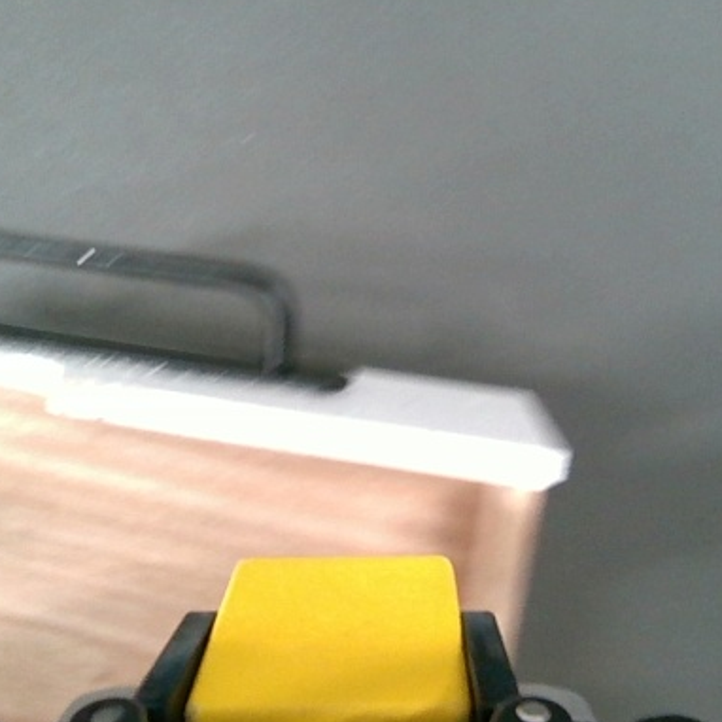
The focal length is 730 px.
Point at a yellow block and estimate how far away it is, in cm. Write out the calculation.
Pixel: (331, 705)
Edges: (188, 704), (469, 704)
Size in the image = 469 − 188 = 281 px
True size ≈ 4.7 cm
Depth = focal length × true size / size in the image = 730 × 4.7 / 281 = 12.2 cm
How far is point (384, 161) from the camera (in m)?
0.349
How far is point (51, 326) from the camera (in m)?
0.378
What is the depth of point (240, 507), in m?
0.293
